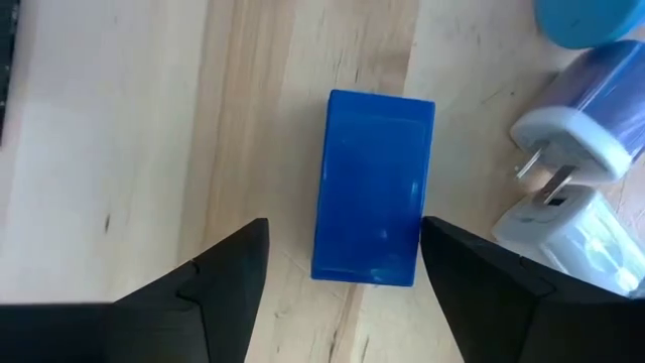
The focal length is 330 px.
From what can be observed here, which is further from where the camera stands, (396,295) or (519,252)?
(396,295)

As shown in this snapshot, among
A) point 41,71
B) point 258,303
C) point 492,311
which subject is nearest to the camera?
point 492,311

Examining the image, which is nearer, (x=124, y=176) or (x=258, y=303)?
(x=258, y=303)

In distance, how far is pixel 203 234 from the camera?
12.0 cm

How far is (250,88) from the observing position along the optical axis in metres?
0.12

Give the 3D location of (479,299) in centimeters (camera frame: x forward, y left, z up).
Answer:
(7.6, -3.7, -2.8)

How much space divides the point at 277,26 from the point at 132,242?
3.71 inches

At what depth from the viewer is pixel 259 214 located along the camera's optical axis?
0.393ft

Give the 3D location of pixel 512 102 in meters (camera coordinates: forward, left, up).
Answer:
(0.119, -0.070, 0.028)

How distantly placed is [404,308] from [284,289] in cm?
4.5

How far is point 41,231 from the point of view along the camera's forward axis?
119 mm

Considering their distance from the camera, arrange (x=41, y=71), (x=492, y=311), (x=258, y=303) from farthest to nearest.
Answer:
(x=41, y=71) → (x=258, y=303) → (x=492, y=311)

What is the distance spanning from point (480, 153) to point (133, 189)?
12.7 centimetres

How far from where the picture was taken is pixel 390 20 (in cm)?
11.6

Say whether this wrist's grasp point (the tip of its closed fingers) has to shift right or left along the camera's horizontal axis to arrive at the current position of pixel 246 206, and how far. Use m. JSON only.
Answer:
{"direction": "left", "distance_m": 0.038}

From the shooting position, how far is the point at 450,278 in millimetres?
88

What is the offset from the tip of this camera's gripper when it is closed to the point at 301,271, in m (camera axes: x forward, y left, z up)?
(0.012, 0.018, -0.016)

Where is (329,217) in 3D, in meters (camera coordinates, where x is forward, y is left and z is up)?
(0.103, -0.003, -0.012)

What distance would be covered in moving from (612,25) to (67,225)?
0.19 m

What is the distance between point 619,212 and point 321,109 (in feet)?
0.38

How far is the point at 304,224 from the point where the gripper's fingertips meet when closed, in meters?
0.02

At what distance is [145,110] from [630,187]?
18.0cm

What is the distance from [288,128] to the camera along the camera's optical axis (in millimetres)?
118

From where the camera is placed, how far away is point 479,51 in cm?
11.8

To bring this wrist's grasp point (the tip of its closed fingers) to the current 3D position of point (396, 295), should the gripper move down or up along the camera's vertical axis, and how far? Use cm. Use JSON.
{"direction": "down", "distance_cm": 2.5}

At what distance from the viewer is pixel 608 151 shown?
0.296ft

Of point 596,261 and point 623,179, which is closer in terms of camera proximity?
point 596,261
